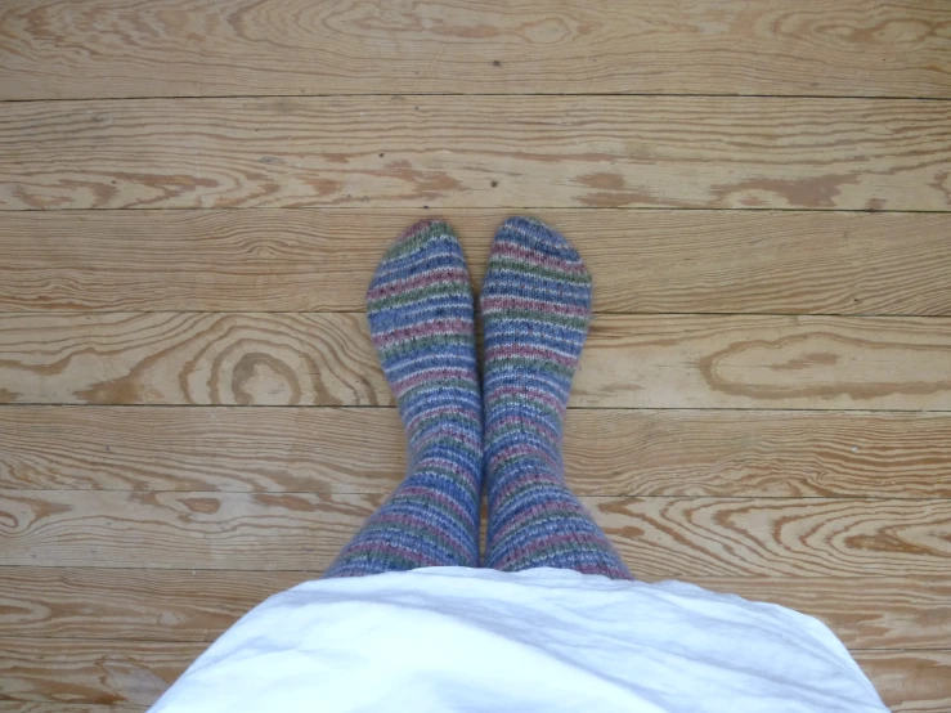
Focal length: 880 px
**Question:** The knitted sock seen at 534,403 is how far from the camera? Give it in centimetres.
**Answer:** By my estimate, the knitted sock seen at 534,403 is 68.1 cm from the camera.

